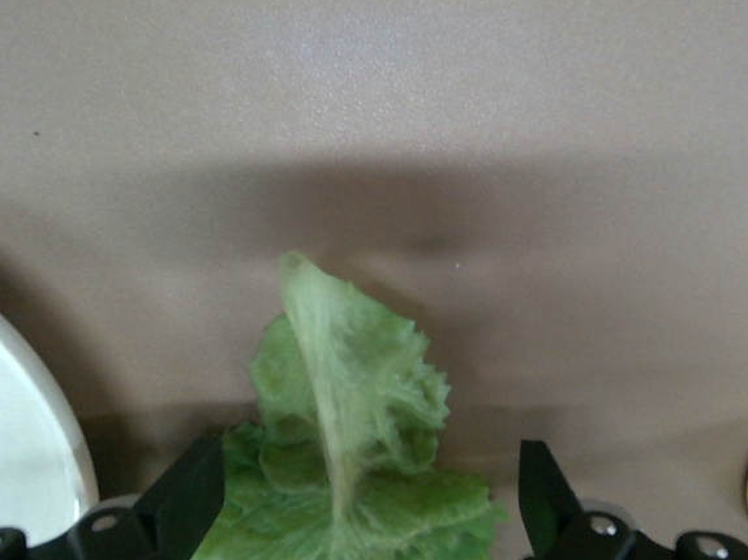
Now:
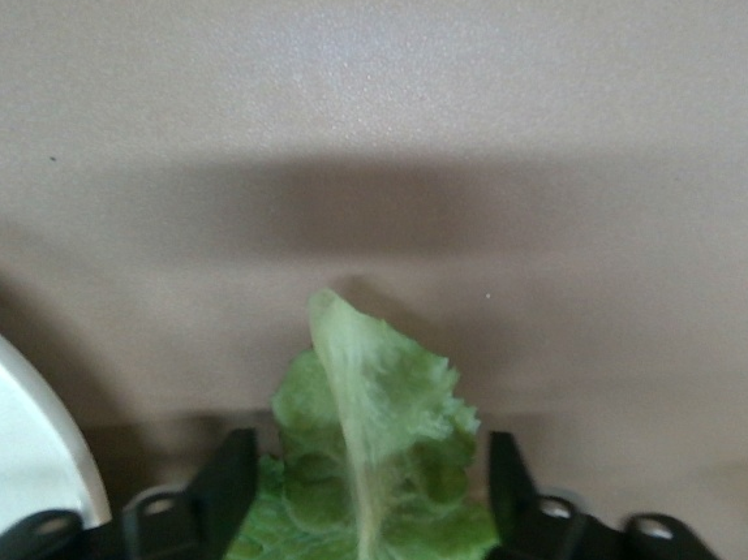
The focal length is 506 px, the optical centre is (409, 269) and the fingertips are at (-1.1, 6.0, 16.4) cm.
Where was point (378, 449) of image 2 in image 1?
[348, 409]
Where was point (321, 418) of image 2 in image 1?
[295, 382]
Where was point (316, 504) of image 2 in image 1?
[292, 467]
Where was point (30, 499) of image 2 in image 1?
[27, 494]
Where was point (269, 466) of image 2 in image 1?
[248, 433]
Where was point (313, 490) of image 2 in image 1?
[290, 453]
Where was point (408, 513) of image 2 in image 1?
[380, 475]
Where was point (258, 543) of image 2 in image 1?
[238, 506]
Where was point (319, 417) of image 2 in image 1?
[294, 381]
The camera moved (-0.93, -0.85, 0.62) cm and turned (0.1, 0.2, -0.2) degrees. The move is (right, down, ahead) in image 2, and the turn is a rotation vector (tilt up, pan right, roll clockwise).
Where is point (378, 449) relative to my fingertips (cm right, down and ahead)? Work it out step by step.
In image 1: (348, 409)
Lens distortion: small
Corrected for the turn = (348, 409) rotated by (-0.1, -0.2, 0.2) degrees = (346, 410)
Shift in y = 410 - 449 = -39 px
Pixels from centre = 410 - 269 = 141 px
Depth = (focal length * move down - pixels from centre * move ahead) / shift = (506 * (-0.85) - 141 * 0.62) / (-39) = (-430.1 - 87.42) / (-39) = -517.52 / (-39) = 13.3 cm
Right of the camera = (x - centre x) * depth / focal length = (378 - 409) * 13.3 / 506 = -0.8 cm
Down from the camera = (y - centre y) * depth / focal length = (449 - 269) * 13.3 / 506 = 4.7 cm
Offset = (right, down, depth) - fingertips = (-0.8, 4.7, 13.3) - (-1.1, 6.0, 16.4) = (0.3, -1.3, -3.1) cm
Between the fingers? maybe
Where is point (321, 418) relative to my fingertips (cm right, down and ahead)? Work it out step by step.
In image 1: (295, 382)
Lens distortion: small
Corrected for the turn = (295, 382) rotated by (-0.1, -0.2, 0.2) degrees = (293, 383)
Shift in y = 383 - 418 = -35 px
Pixels from centre = 383 - 269 = 114 px
Depth = (focal length * move down - pixels from centre * move ahead) / shift = (506 * (-0.85) - 114 * 0.62) / (-35) = (-430.1 - 70.68) / (-35) = -500.78 / (-35) = 14.3 cm
Right of the camera = (x - centre x) * depth / focal length = (321 - 409) * 14.3 / 506 = -2.5 cm
Down from the camera = (y - centre y) * depth / focal length = (418 - 269) * 14.3 / 506 = 4.2 cm
Offset = (right, down, depth) - fingertips = (-2.5, 4.2, 14.3) - (-1.1, 6.0, 16.4) = (-1.4, -1.8, -2.1) cm
Between the fingers? no
